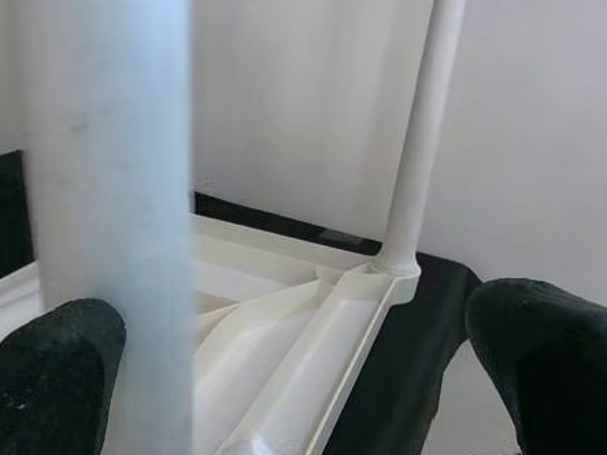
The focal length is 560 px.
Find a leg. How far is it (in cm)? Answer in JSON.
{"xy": [100, 189], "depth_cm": 9.4}
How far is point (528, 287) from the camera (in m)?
0.09
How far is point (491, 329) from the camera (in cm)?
9.4
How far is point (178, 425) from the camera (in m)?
0.12
